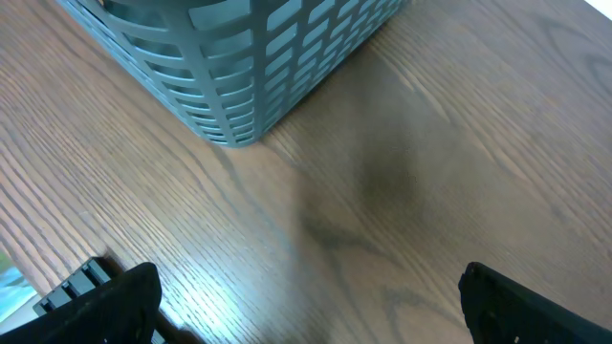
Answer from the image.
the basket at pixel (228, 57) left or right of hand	left
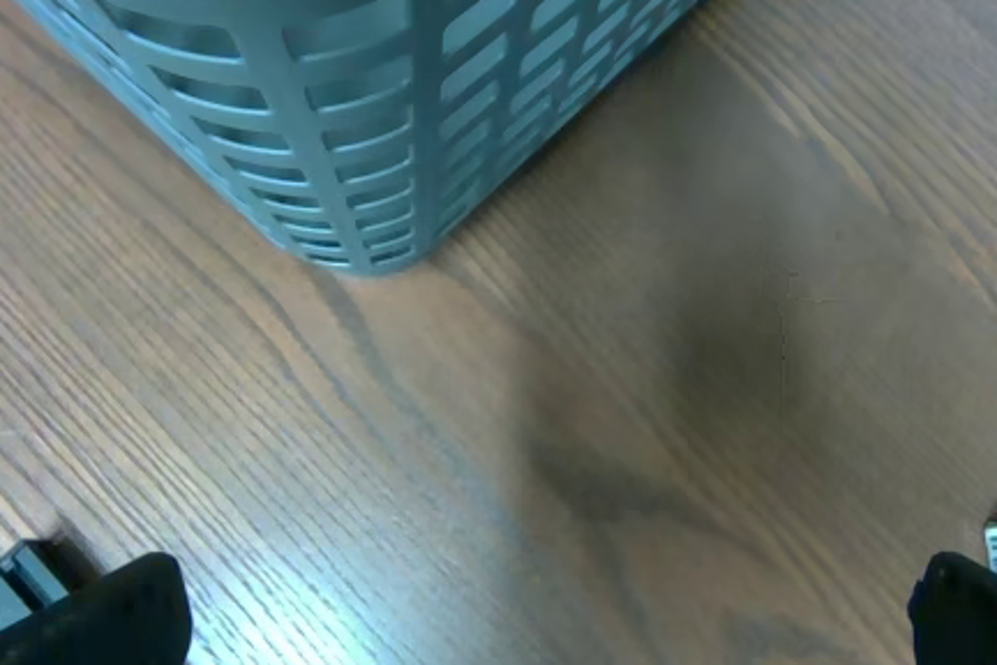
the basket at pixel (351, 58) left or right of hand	left
